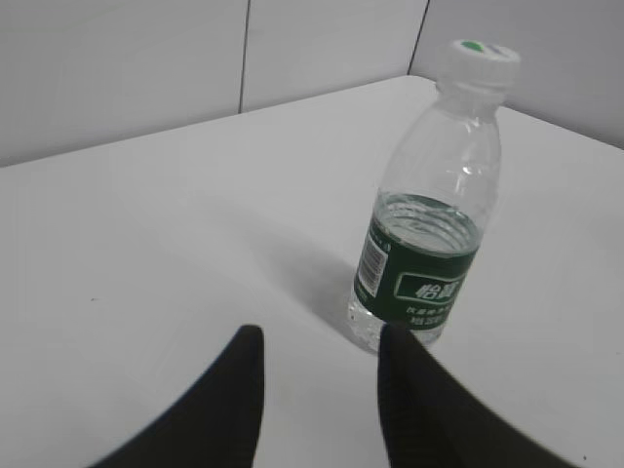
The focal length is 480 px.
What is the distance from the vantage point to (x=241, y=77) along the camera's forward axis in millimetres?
547

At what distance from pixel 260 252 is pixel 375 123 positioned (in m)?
0.295

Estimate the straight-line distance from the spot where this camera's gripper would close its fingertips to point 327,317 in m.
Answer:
0.184

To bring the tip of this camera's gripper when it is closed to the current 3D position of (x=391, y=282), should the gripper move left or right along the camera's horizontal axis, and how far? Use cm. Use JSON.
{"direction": "right", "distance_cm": 3.9}

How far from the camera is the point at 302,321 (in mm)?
297

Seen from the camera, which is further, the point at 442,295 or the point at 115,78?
the point at 115,78

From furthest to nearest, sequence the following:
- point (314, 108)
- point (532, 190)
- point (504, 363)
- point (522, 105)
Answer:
1. point (522, 105)
2. point (314, 108)
3. point (532, 190)
4. point (504, 363)

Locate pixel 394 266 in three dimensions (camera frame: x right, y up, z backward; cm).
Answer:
(4.2, -2.5, -24.5)

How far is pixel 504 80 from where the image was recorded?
0.203 metres

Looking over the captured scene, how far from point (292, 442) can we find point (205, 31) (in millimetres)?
396

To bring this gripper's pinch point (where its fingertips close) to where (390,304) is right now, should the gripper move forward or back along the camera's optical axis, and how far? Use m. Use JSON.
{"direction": "forward", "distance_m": 0.136}

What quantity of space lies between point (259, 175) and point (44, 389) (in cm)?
24.9

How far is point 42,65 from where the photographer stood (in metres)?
0.377

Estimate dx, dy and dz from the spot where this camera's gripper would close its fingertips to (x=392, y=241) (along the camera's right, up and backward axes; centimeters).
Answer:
(3.8, 2.4, -12.2)

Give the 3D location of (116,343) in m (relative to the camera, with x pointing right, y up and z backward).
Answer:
(-0.107, -0.069, -0.264)

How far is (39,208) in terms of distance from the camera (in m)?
0.351

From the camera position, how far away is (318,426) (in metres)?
0.240

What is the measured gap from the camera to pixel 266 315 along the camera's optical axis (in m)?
0.296

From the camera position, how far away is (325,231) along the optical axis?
0.380 metres

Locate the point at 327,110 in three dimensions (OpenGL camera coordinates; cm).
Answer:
(1.8, 13.3, -59.2)

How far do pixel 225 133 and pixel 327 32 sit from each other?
0.755 feet

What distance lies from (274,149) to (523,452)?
1.422ft

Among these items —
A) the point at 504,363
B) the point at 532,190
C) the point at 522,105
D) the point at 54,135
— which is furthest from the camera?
the point at 522,105

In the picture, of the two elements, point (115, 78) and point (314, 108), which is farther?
point (314, 108)

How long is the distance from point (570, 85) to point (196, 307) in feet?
2.120

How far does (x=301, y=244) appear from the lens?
14.25 inches

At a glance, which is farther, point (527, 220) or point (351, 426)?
point (527, 220)
